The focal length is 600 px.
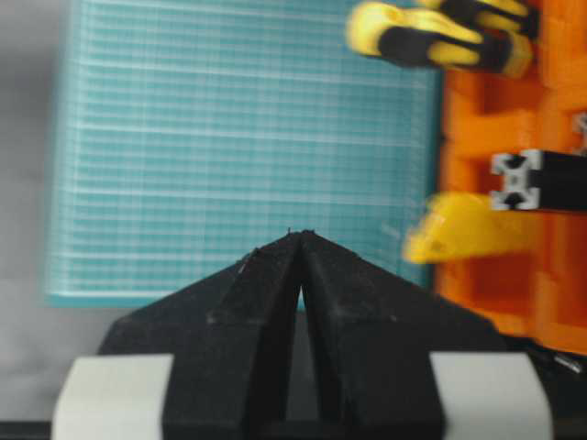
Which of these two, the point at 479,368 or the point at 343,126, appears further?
the point at 343,126

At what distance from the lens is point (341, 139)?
470 mm

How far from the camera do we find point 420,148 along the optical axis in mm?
479

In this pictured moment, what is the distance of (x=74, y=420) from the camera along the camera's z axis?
6.5 centimetres

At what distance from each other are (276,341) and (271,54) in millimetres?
396

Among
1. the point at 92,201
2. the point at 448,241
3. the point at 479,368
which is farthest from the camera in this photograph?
the point at 92,201

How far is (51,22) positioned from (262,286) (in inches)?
16.50

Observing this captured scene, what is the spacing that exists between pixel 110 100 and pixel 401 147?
0.748 feet

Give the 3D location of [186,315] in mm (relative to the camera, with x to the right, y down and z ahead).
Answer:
(-15, 13, 88)

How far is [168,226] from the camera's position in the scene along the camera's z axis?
45.3cm

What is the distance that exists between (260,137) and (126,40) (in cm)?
12.4

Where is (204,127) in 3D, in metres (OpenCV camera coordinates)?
(-0.065, -0.077, 0.457)

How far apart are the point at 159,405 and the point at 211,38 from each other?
42.6 centimetres

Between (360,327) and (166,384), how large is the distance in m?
0.028

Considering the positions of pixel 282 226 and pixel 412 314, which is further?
pixel 282 226

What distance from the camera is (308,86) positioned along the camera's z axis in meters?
0.467

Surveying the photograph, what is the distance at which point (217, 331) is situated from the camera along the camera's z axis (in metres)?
0.083

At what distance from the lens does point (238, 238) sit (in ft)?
1.508

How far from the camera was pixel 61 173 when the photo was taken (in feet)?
1.452

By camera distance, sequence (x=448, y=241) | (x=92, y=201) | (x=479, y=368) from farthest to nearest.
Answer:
(x=92, y=201), (x=448, y=241), (x=479, y=368)

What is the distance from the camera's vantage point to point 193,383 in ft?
0.250

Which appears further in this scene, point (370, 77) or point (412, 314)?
point (370, 77)

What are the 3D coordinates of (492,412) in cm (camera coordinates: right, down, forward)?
(2.4, 2.2, 7.0)
